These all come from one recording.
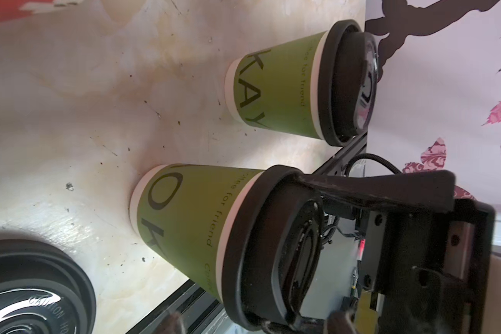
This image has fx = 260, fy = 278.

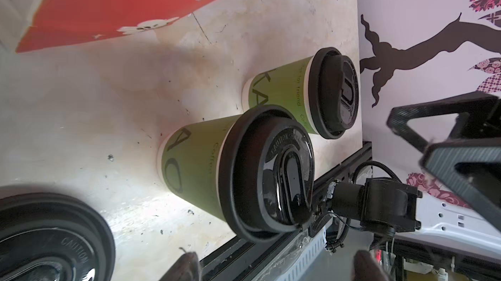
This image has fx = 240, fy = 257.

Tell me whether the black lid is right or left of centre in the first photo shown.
Right
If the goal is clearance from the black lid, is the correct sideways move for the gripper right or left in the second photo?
Left
